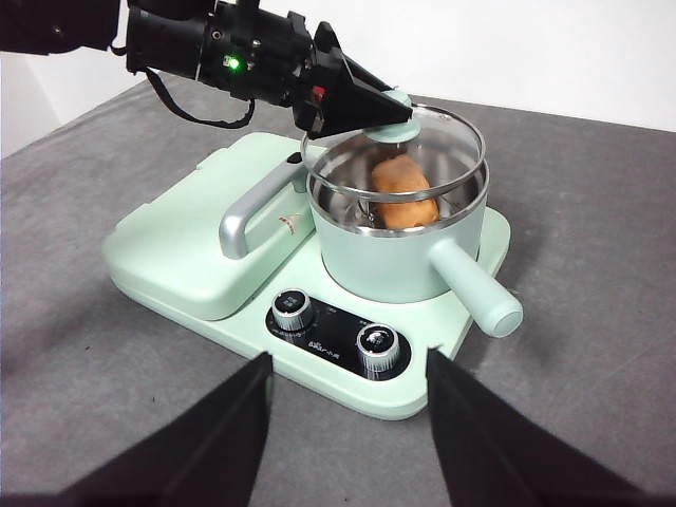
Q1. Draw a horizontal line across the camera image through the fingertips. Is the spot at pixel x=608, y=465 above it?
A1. No.

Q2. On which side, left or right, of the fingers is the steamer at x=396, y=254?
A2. Right.

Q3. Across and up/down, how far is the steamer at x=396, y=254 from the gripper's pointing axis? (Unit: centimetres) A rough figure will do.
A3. Right: 4 centimetres, down: 6 centimetres.

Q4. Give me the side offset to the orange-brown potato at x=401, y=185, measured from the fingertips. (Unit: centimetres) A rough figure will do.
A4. Right: 5 centimetres.

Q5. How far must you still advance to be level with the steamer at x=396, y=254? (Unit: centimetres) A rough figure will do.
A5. 24 centimetres.

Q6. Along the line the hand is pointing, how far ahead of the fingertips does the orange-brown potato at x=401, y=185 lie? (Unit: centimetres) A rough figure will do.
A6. 29 centimetres.

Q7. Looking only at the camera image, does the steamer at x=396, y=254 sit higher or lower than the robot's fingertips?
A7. Higher.

